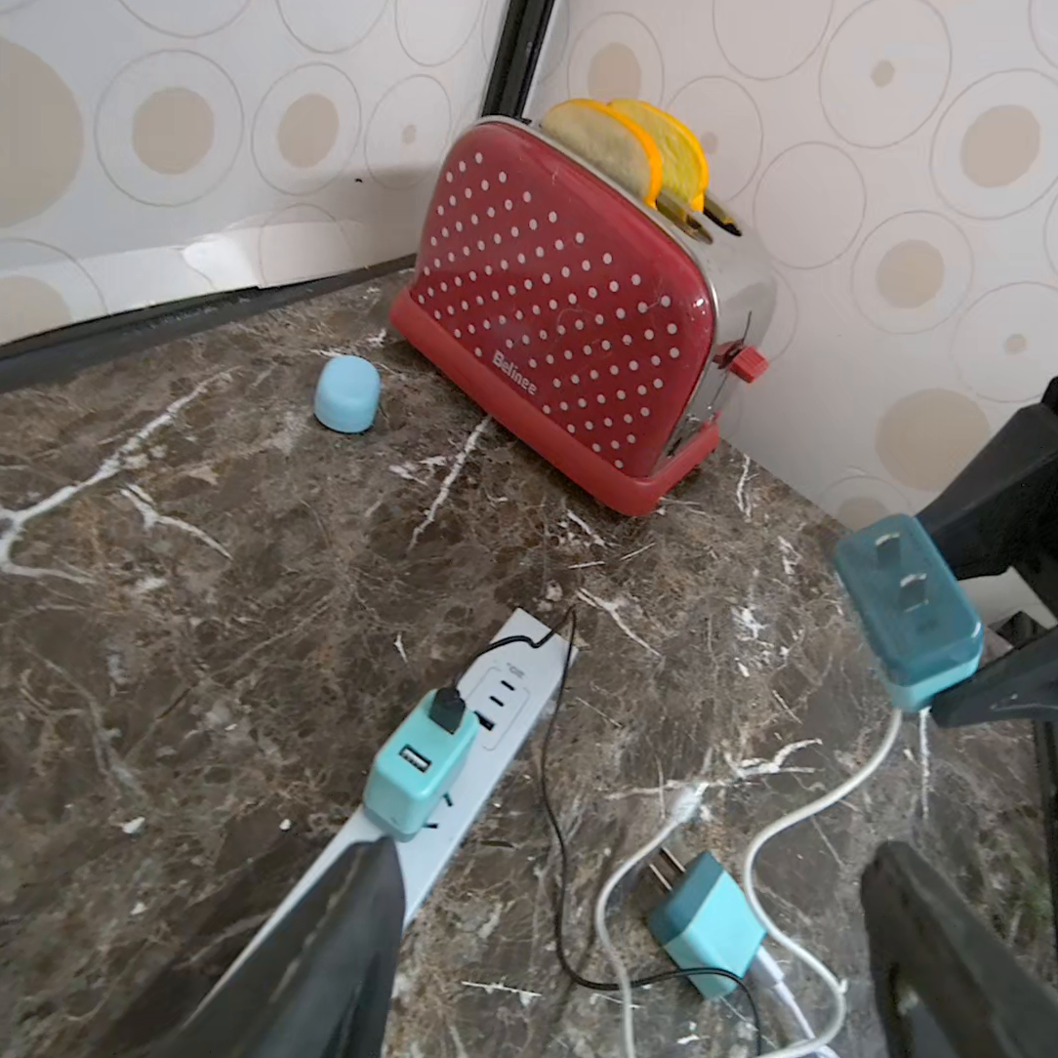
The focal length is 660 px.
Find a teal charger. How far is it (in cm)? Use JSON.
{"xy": [423, 752], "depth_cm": 25.6}
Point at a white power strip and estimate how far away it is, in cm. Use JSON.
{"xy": [508, 687], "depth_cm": 34.7}
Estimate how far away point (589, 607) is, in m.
0.45
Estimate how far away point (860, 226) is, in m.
0.61
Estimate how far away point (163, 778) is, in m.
0.28
